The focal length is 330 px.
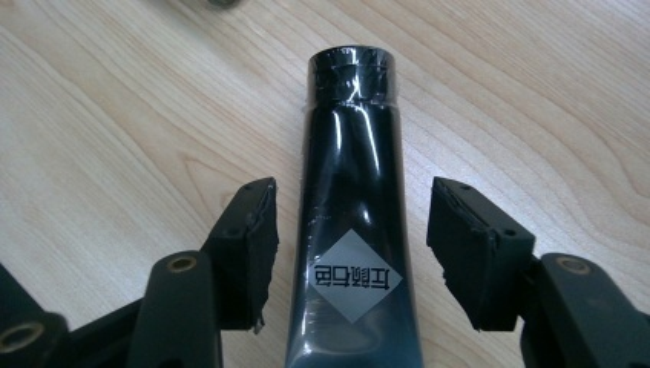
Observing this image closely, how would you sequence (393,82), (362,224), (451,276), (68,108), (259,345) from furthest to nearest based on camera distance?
(68,108) > (259,345) > (393,82) > (362,224) > (451,276)

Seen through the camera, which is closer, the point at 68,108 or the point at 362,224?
the point at 362,224

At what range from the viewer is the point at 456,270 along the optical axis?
8.5cm

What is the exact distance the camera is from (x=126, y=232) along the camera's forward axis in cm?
16.4

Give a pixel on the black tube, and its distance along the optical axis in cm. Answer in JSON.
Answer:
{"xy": [353, 207], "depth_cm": 11.9}

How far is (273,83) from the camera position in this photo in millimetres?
169

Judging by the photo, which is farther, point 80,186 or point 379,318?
point 80,186

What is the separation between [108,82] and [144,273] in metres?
0.103

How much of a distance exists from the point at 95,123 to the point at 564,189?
234mm

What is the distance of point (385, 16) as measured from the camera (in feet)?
0.558

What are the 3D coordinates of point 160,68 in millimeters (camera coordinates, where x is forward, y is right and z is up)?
(175, -87, 62)

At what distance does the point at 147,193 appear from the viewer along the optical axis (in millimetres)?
166

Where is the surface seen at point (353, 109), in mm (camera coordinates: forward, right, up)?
(123, 11, 28)

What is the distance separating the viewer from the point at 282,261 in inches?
6.17

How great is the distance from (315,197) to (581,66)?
0.146 m

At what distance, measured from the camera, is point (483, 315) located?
75 mm

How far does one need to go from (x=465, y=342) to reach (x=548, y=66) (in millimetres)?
136

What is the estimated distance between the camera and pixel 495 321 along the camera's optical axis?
0.075 meters
